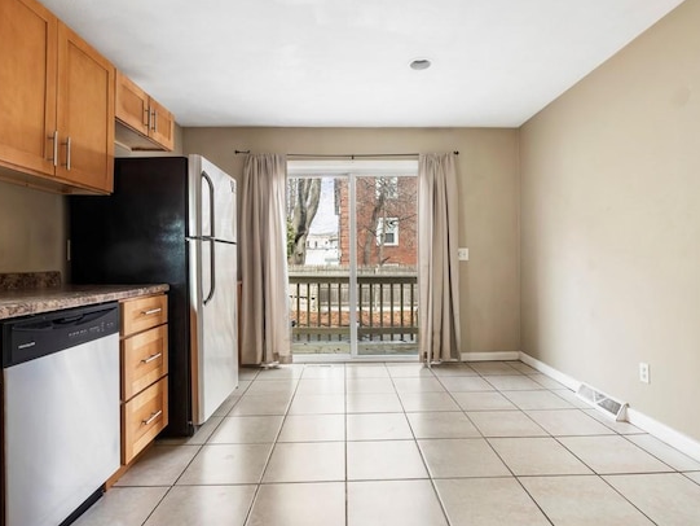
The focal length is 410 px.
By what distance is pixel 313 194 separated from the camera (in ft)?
14.6

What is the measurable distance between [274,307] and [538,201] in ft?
8.94

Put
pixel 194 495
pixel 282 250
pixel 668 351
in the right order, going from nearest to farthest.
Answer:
pixel 194 495 < pixel 668 351 < pixel 282 250

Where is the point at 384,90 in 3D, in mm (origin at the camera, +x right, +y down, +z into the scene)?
(277, -1372, 3256)

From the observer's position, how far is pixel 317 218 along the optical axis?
4470 mm

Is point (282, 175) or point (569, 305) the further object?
point (282, 175)

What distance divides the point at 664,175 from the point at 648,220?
28cm

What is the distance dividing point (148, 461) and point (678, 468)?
9.00ft

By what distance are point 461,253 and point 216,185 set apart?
256 cm

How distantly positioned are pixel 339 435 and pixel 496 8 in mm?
2574

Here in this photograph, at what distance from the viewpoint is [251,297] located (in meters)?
4.10

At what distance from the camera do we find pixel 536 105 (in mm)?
3619

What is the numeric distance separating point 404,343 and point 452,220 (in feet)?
5.03

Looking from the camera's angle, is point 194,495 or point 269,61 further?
point 269,61

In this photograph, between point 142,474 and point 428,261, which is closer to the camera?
point 142,474

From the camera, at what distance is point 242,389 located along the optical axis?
3.45 meters

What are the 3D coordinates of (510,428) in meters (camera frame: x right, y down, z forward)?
(1.01, 1.03, 2.56)

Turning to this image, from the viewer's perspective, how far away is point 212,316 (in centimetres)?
267

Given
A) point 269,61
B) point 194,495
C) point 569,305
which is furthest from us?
point 569,305

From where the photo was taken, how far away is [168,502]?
1.84 m

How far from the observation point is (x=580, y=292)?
125 inches

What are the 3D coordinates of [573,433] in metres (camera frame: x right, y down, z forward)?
(1.36, 1.04, 2.48)

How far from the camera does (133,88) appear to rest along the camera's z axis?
2.69 m
